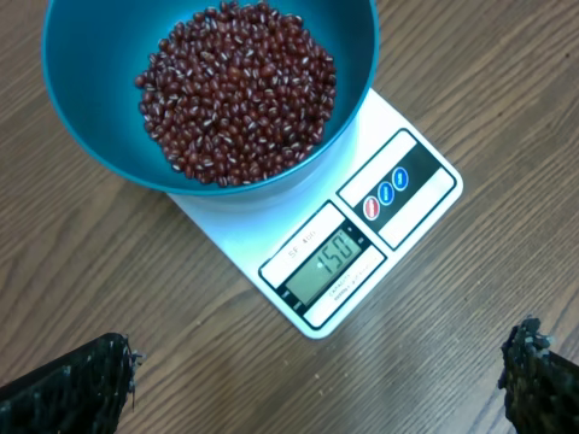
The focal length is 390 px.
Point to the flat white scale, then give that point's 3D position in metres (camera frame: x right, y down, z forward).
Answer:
(333, 261), at (0.029, 0.029, 0.257)

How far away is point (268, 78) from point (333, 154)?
64 millimetres

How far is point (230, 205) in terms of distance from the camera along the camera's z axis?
0.261 m

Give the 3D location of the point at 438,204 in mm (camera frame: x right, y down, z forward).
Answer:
(102, -9, 261)

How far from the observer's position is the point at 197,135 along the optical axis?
242 mm

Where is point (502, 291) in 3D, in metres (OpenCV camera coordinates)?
(0.149, 0.052, 0.262)

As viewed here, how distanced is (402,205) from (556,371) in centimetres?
19.3

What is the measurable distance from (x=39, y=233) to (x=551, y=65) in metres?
0.406

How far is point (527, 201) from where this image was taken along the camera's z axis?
27.2cm

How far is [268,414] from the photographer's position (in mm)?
259

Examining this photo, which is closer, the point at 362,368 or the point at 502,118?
the point at 362,368

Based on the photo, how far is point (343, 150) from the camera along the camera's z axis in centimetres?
26.4

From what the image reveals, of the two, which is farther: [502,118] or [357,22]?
[502,118]

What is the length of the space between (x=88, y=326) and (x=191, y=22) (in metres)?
0.216

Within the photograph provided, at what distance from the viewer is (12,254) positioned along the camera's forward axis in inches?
11.50

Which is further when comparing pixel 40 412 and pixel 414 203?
pixel 414 203

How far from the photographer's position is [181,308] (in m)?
0.276

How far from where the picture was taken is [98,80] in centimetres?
23.4
